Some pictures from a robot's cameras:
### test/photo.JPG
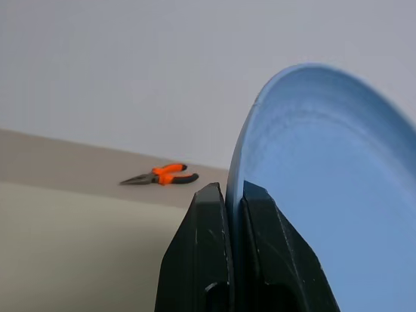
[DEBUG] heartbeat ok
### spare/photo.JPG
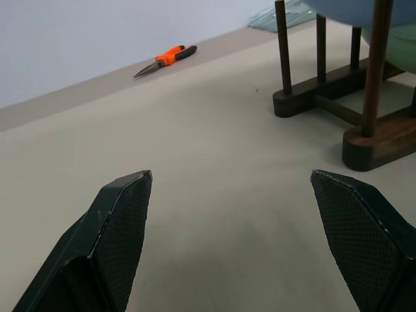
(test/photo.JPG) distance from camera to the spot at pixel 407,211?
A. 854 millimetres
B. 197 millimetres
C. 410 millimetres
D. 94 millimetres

B

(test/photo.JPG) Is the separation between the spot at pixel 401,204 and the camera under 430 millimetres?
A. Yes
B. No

A

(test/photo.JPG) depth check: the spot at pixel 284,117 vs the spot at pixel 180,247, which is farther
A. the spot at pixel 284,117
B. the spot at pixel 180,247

A

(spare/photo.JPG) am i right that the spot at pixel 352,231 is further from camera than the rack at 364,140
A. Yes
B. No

B

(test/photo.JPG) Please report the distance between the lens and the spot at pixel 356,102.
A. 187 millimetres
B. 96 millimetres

A

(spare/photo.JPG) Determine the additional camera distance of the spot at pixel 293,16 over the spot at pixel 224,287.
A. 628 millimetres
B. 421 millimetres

B

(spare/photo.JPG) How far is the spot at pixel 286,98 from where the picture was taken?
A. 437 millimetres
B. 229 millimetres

B

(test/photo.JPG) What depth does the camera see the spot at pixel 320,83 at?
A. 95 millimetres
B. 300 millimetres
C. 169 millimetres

C

